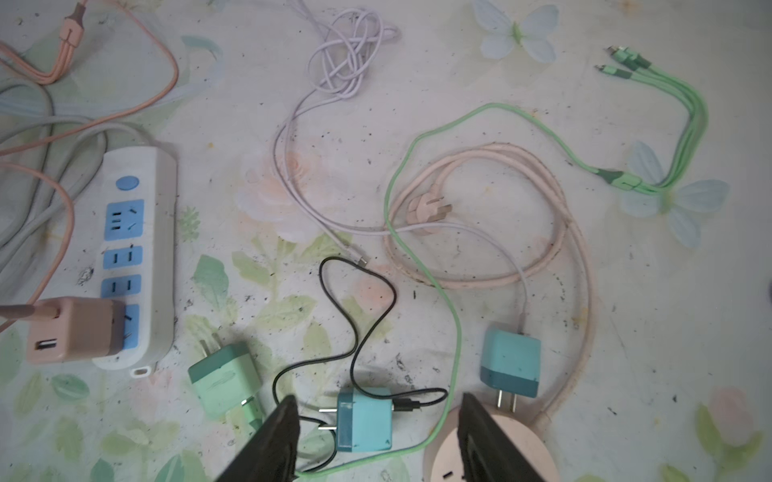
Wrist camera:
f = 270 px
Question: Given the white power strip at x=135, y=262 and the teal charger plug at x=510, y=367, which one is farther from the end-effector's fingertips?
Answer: white power strip

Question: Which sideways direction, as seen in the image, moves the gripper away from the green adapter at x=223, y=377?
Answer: right

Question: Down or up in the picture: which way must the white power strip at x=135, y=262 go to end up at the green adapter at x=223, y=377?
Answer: down

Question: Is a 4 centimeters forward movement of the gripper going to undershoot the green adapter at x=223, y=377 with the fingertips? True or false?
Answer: True

